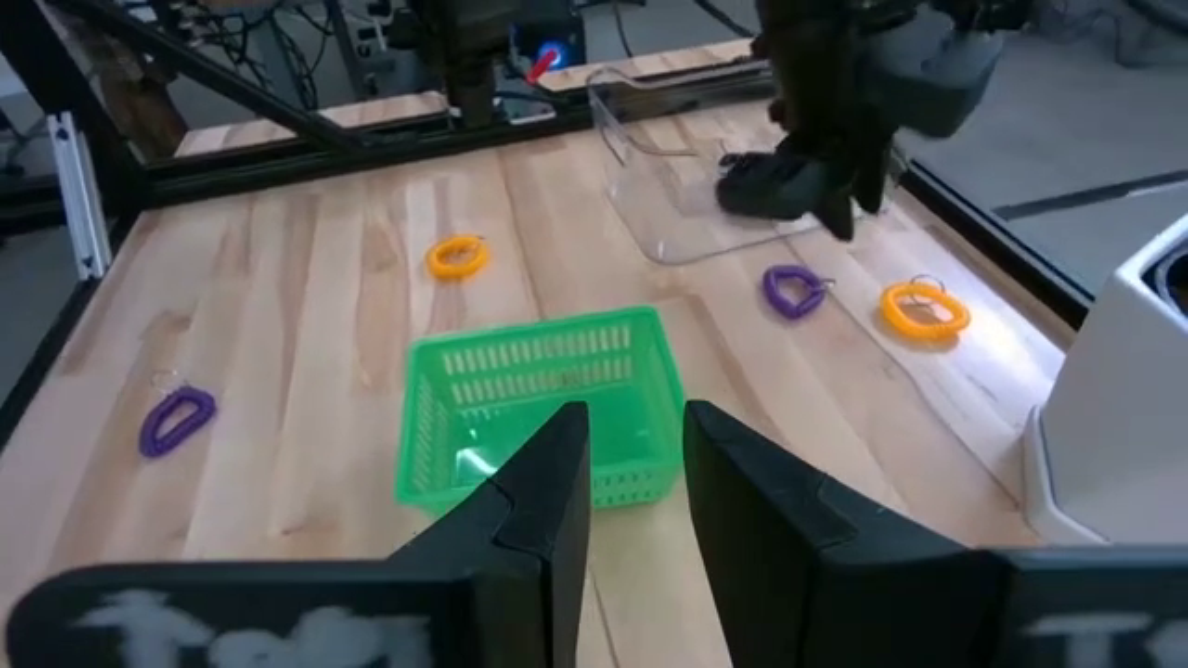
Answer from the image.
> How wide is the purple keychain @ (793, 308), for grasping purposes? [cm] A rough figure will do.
5 cm
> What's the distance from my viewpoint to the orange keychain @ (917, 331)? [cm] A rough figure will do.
41 cm
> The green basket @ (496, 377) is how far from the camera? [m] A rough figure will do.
0.39 m
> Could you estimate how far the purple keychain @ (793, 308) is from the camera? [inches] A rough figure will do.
17 in
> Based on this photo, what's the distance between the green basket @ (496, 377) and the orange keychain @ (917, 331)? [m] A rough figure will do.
0.29 m
